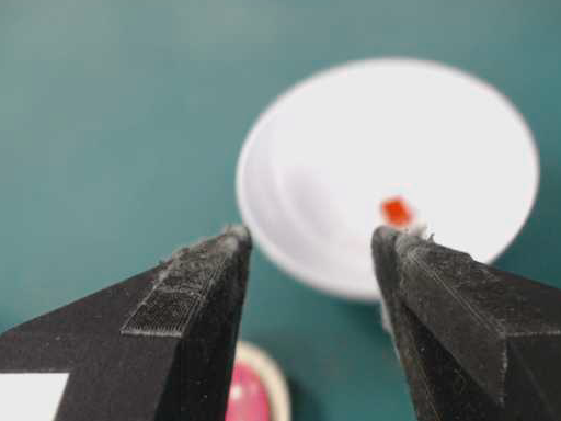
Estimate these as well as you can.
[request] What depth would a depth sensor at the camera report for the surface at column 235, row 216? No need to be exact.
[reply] ~0.44 m
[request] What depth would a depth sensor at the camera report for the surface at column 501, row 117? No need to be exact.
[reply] ~0.39 m
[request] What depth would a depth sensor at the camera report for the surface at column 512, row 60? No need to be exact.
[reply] ~0.48 m
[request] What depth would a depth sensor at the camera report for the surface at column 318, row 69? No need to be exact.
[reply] ~0.50 m
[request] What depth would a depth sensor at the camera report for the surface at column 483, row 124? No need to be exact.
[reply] ~0.40 m
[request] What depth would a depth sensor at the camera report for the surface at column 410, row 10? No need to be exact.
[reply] ~0.52 m
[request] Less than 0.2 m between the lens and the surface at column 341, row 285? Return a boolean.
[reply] false
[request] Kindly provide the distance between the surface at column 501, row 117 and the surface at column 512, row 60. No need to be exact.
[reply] ~0.11 m
